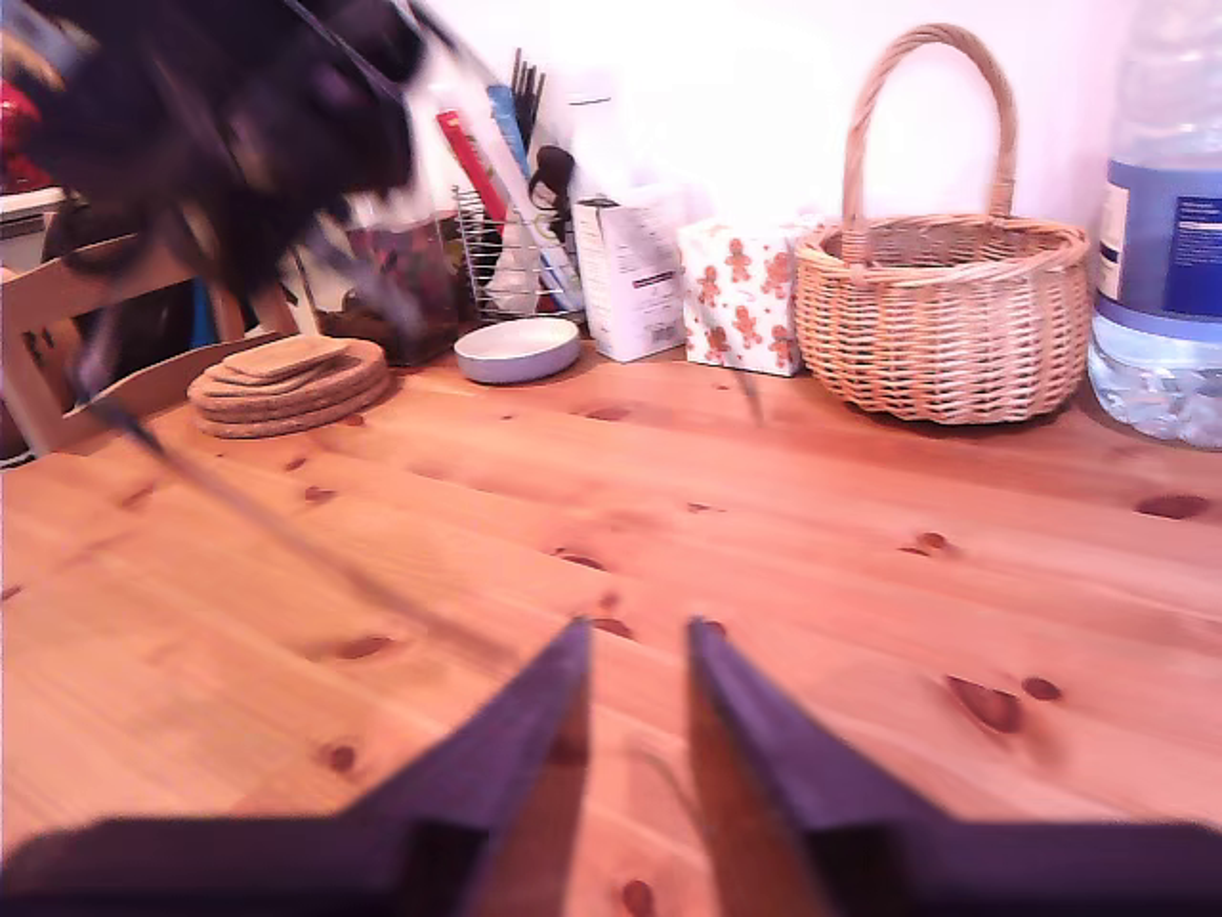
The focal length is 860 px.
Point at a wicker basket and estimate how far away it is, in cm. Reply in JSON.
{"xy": [948, 319], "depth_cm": 57.5}
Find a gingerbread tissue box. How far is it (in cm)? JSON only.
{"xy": [736, 266], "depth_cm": 74.4}
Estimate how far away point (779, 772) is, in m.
0.09
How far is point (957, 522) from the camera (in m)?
0.52
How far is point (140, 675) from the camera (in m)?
0.48
